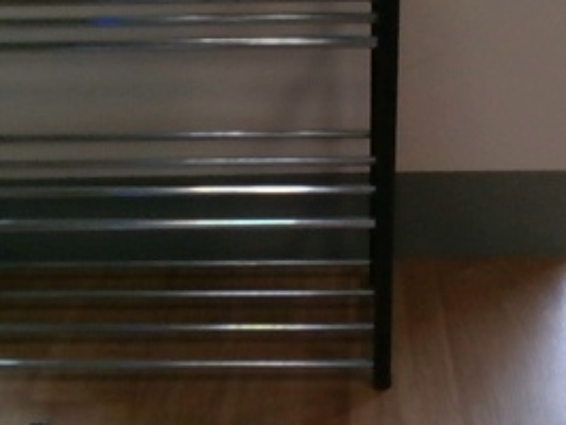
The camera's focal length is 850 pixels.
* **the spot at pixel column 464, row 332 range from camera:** 37.3 in.
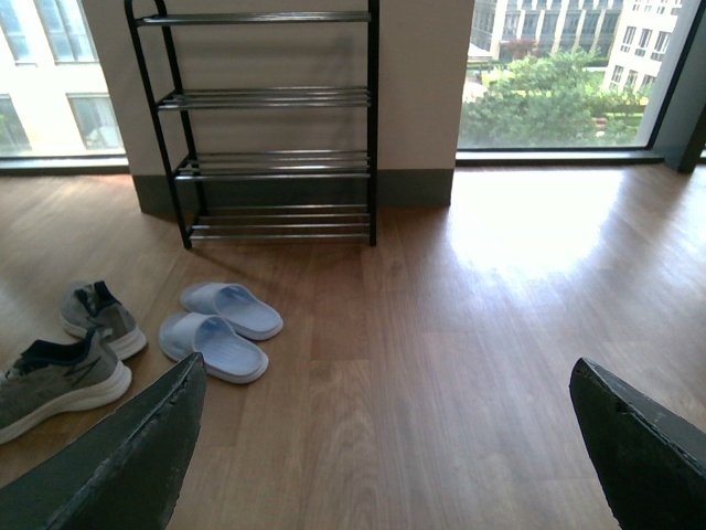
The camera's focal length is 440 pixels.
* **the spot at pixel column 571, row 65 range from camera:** 57.5 in.
